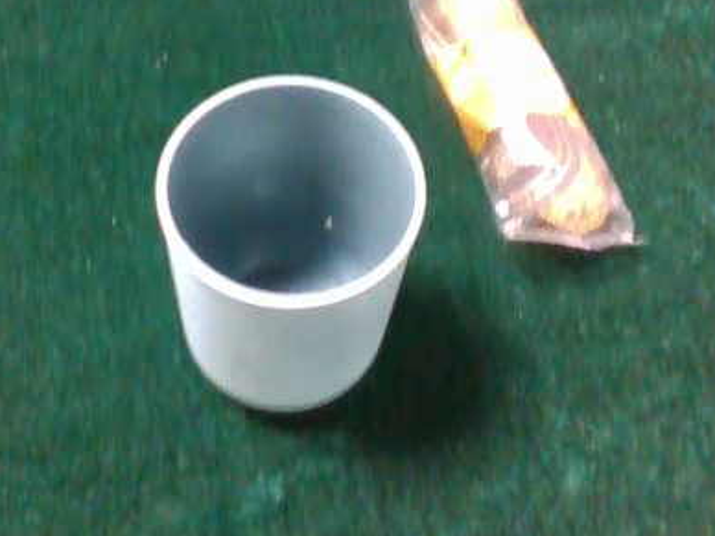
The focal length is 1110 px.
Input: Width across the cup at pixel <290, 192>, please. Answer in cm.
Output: Approx. 7.0 centimetres
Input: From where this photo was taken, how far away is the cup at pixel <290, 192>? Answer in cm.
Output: Approx. 36.3 centimetres
